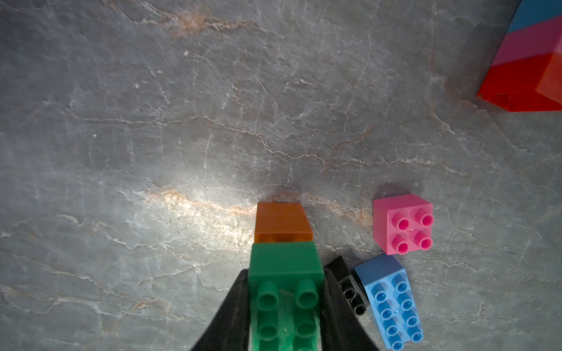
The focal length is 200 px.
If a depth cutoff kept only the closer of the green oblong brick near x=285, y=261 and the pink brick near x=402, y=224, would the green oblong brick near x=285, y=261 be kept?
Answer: yes
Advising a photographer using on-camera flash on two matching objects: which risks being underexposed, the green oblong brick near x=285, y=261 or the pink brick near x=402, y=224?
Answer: the pink brick
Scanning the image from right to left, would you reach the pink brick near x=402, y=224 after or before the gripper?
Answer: before
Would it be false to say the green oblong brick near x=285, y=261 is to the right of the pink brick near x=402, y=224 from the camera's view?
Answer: yes
